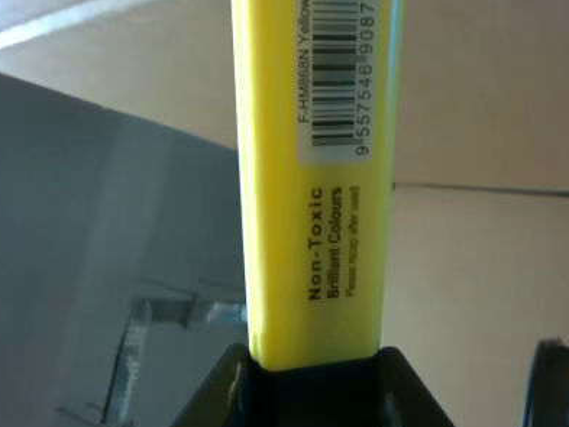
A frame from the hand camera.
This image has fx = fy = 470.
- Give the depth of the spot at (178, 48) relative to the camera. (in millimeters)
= 398
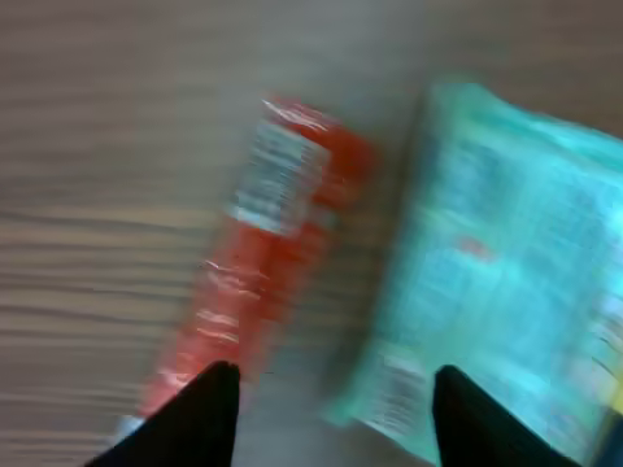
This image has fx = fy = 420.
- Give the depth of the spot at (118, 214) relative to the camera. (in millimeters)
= 152
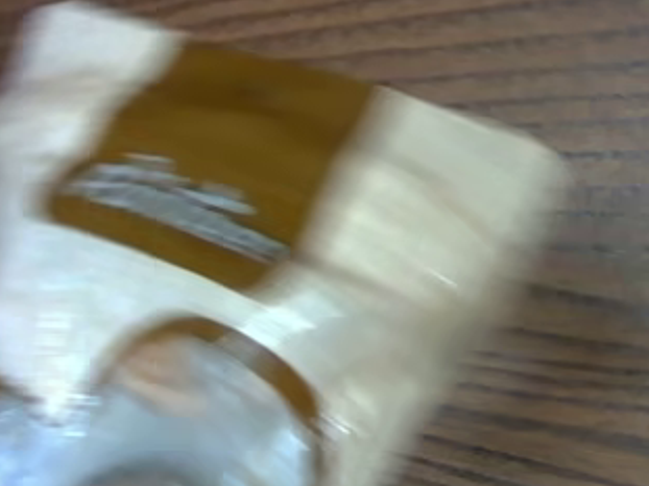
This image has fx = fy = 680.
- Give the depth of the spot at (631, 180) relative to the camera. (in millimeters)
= 153
